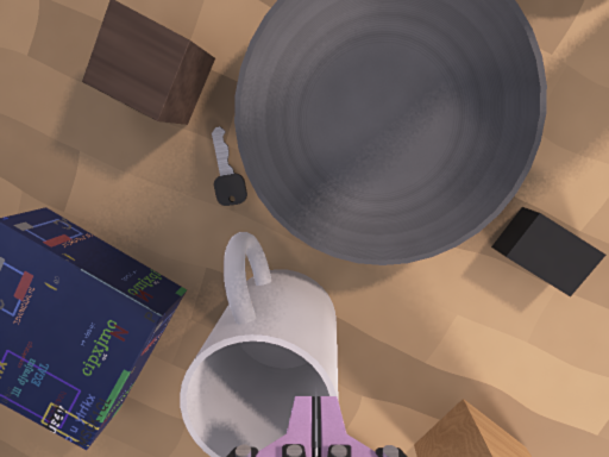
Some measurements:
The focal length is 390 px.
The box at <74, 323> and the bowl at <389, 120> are 21.6 centimeters apart.
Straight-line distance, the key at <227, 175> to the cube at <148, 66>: 7.3 centimeters.
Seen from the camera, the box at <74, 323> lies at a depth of 22.4 centimeters.
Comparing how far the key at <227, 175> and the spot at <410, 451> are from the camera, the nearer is the key at <227, 175>.
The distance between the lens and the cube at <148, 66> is 18.8 centimeters.
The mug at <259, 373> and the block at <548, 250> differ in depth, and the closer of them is the block.
